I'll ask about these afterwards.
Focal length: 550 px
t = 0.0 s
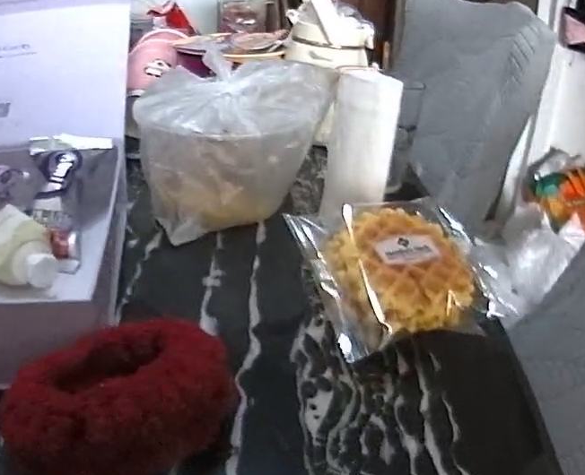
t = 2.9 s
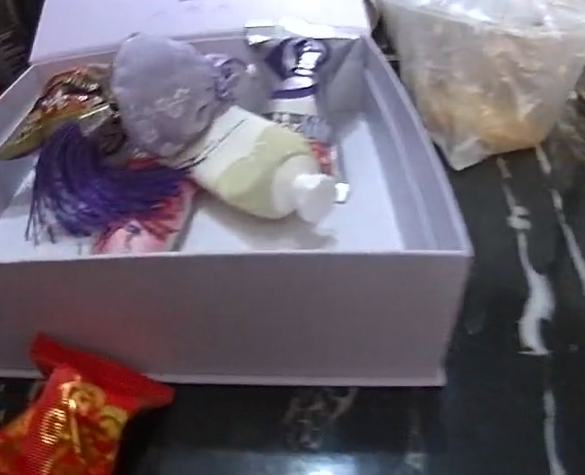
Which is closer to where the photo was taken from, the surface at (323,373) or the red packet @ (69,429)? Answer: The nearer one is the red packet @ (69,429).
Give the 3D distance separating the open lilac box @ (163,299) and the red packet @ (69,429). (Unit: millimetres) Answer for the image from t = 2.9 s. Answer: That's roughly 50 mm.
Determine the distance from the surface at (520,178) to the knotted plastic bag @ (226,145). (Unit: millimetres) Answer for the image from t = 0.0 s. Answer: Around 1873 mm, point to point.
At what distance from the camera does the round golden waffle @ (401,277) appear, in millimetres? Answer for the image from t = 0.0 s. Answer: 316 mm or so.
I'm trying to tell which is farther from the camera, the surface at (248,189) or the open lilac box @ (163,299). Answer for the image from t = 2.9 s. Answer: The surface at (248,189).
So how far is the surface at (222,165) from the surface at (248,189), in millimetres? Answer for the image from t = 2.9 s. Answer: My estimate is 27 mm.
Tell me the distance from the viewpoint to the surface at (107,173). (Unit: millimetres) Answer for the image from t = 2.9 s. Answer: Around 264 mm.
